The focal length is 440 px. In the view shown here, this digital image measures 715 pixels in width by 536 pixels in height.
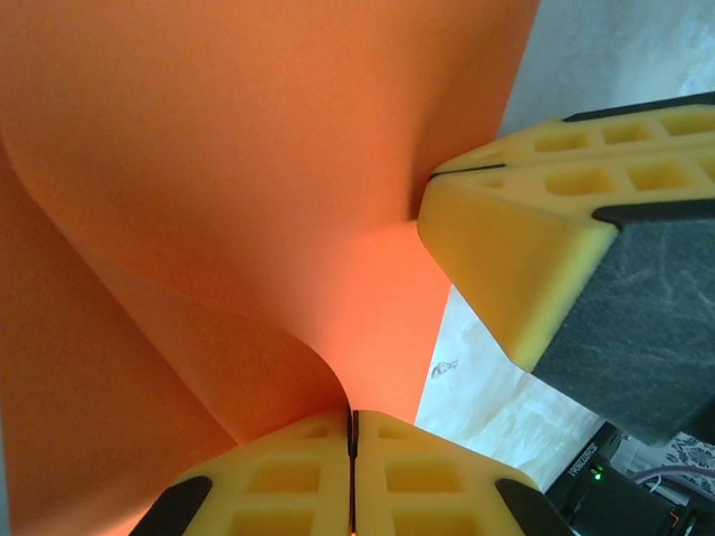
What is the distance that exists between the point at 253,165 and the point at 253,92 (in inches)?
0.44

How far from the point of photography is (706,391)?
2.98 inches

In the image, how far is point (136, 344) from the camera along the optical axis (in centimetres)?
6.8

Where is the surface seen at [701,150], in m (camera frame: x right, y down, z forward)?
(0.063, -0.022, 0.078)

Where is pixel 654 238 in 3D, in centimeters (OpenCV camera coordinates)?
(4.4, -0.5, 6.3)

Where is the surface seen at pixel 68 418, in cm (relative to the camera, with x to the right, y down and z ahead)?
(-4.2, 2.2, 6.6)

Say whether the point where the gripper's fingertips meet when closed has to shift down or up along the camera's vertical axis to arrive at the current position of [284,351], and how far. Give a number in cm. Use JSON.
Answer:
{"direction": "up", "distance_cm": 1.8}

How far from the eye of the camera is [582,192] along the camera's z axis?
0.268ft

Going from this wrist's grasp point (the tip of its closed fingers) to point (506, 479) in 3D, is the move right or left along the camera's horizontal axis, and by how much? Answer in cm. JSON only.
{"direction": "right", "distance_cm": 2.2}

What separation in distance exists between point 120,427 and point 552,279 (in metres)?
0.075

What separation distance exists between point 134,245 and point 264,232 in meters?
0.021

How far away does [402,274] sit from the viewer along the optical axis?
0.106 meters

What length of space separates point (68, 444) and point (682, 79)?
9.70 inches

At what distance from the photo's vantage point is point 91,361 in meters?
0.065

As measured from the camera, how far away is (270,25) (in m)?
0.064

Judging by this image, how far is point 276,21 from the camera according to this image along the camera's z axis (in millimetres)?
64

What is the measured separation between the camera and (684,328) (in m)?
0.070

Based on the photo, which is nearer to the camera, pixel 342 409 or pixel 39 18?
pixel 39 18

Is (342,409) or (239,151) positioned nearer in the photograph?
(239,151)

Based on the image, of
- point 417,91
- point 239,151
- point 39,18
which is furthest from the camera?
point 417,91

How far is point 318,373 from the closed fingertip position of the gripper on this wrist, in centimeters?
1.4

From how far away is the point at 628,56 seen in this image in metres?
0.145

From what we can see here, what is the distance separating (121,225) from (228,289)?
2.1 cm

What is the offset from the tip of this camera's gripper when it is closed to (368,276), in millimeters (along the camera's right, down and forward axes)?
(3, -33, 5)

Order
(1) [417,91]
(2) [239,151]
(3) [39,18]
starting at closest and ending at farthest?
(3) [39,18] → (2) [239,151] → (1) [417,91]

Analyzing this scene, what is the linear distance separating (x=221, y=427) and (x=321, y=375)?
0.91 inches
